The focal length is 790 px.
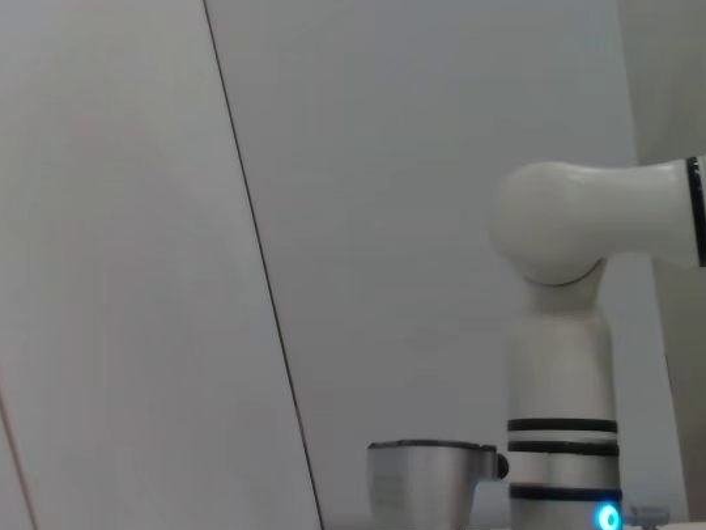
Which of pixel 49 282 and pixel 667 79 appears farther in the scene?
pixel 667 79

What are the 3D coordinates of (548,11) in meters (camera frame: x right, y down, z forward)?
(0.181, -0.235, 0.746)

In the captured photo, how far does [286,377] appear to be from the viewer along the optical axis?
0.876m

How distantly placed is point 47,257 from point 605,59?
0.515 metres

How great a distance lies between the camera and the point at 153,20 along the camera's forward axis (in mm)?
725

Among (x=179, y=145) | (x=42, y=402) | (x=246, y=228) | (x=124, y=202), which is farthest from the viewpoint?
(x=246, y=228)

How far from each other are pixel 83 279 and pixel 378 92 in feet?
1.168

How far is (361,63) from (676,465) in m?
0.504

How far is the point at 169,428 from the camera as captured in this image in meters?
0.658

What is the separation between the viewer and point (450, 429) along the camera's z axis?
33.17 inches

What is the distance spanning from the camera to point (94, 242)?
1.980 ft

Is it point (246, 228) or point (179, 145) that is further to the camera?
point (246, 228)

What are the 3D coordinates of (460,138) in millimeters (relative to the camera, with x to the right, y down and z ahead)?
(106, -125, 785)

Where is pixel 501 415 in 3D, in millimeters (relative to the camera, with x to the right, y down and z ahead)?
(155, 157, 825)

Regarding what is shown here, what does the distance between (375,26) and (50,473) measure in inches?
19.71

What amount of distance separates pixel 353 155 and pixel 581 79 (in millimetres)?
230

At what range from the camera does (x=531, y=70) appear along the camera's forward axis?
0.759 metres

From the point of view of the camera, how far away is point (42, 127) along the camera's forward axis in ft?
1.866

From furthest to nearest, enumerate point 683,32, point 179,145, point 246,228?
point 683,32 > point 246,228 > point 179,145

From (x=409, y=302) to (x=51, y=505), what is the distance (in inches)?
16.38

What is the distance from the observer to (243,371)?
2.593ft

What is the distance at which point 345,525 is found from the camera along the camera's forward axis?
0.893 m

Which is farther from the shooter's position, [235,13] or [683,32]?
[683,32]
